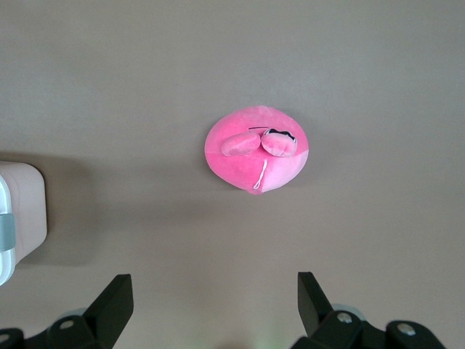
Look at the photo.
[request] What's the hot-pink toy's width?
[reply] 0.173 m
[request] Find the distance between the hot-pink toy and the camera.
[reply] 0.419 m
